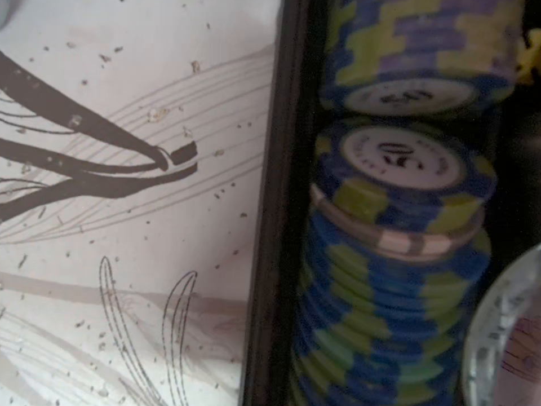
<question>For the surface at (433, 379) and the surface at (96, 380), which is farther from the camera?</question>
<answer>the surface at (96, 380)</answer>
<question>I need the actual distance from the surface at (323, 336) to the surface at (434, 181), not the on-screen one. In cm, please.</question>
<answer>approx. 4.2 centimeters</answer>
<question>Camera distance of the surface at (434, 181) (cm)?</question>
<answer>approx. 9.7 centimeters</answer>
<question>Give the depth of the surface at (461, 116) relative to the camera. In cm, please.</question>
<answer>approx. 11.2 centimeters</answer>
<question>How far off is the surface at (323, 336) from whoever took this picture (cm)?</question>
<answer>approx. 9.6 centimeters</answer>
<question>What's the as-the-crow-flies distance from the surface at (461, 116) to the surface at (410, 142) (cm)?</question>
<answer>approx. 1.7 centimeters</answer>
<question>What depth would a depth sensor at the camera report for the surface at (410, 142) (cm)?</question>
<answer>approx. 10.4 centimeters</answer>
